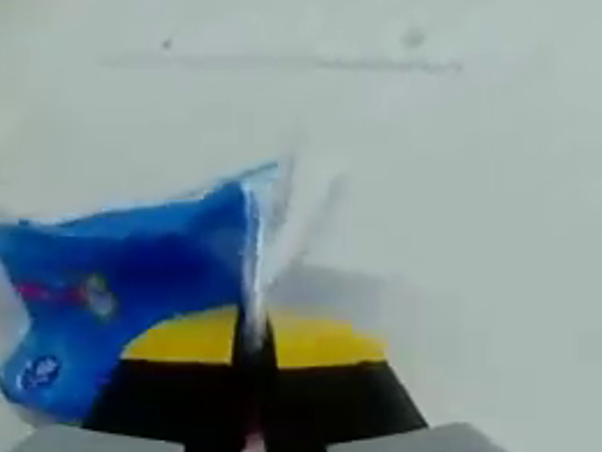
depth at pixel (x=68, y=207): 247 mm
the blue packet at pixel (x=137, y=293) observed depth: 129 mm
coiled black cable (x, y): not visible
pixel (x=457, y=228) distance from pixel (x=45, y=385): 167 mm
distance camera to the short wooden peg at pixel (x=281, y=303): short wooden peg not found
